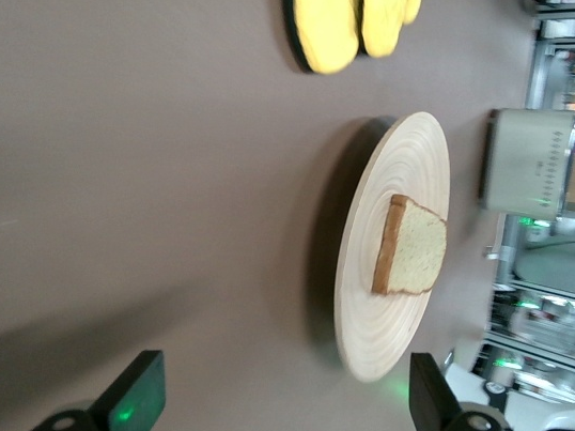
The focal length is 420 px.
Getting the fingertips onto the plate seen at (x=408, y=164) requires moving 10.8 cm right, 8.0 cm up and 28.0 cm forward.
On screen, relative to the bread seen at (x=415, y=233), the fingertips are lower.
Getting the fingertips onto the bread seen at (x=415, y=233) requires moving 11.5 cm right, 0.7 cm up and 27.6 cm forward.
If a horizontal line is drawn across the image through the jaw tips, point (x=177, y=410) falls below it.
